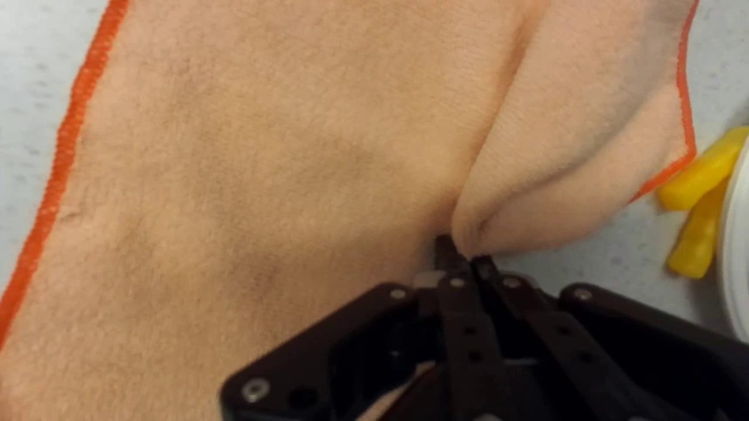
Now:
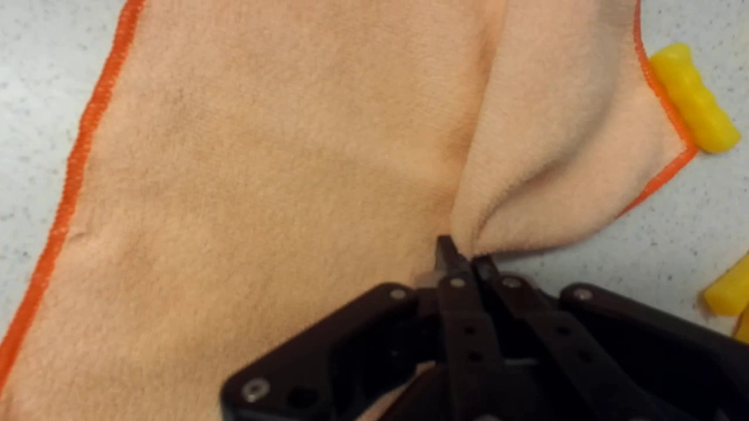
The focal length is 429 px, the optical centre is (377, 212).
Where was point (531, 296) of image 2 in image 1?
on the gripper
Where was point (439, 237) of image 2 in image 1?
moved
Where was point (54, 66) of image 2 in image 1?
out of view
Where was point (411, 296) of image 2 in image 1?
on the gripper
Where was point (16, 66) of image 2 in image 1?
out of view
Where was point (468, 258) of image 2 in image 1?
on the gripper
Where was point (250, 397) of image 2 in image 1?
on the gripper
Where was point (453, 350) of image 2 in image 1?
on the gripper
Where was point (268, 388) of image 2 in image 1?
on the gripper
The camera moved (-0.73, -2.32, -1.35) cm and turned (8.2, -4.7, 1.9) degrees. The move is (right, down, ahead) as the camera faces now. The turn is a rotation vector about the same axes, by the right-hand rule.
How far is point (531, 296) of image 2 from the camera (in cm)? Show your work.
Same point in image 1: it moves with the camera, so can't triangulate
Depth by eye ≈ 12.1 cm
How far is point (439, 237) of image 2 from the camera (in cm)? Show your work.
Same point in image 1: it moved, so can't triangulate
Depth by eye ≈ 16.7 cm
